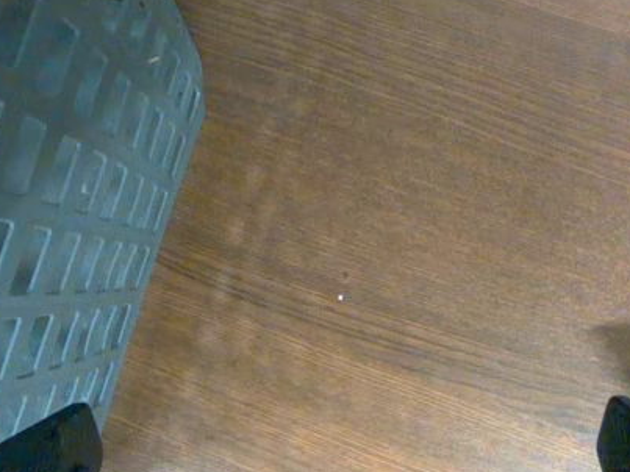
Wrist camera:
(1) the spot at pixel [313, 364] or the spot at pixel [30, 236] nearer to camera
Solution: spot at pixel [30, 236]
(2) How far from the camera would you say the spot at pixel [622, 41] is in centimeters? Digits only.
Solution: 35.0
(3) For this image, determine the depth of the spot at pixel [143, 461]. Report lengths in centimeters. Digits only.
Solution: 35.6
